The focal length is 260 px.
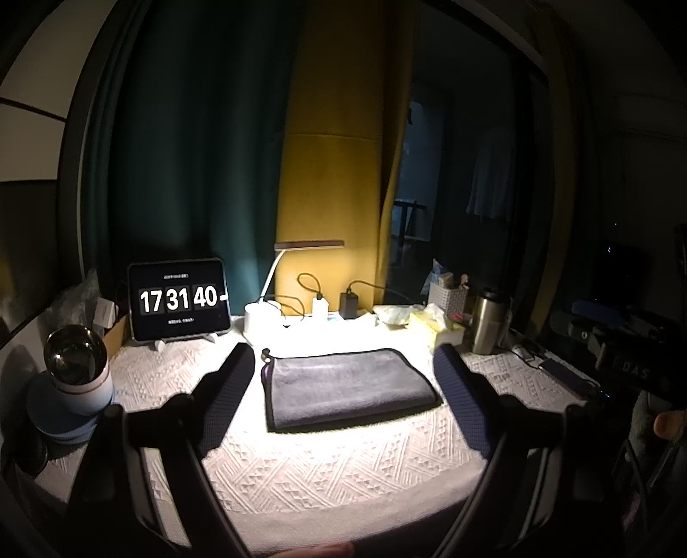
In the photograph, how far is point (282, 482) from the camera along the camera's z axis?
9.92 inches

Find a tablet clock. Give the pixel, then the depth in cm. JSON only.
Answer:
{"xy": [178, 298], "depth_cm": 52.2}

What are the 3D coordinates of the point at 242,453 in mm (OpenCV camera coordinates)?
(-137, 244, 284)

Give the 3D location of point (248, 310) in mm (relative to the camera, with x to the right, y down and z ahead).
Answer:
(-217, 79, 584)

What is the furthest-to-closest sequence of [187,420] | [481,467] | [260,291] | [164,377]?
1. [260,291]
2. [164,377]
3. [481,467]
4. [187,420]

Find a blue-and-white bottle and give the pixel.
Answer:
(71,399)

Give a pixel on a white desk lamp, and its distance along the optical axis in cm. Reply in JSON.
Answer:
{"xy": [269, 306], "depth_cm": 61.5}

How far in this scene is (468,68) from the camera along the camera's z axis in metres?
1.052

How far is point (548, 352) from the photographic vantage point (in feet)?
1.887

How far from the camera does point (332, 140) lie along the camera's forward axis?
22.11 inches

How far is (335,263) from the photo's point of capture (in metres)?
0.690

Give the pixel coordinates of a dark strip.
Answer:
[567,376]

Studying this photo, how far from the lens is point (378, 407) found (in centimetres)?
39.2

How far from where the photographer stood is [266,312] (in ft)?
1.955

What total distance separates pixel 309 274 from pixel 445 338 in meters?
0.377

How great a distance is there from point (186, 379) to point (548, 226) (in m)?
1.467

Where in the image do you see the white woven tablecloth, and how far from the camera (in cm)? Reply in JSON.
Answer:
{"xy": [326, 468], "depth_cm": 28.6}

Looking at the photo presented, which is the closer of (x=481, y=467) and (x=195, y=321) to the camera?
(x=481, y=467)

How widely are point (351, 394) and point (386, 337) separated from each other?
27.1cm

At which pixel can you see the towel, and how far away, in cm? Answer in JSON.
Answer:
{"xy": [350, 389], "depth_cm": 44.8}

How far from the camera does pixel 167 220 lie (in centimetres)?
52.4

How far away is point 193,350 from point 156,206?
0.349 meters

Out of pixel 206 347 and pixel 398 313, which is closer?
pixel 206 347
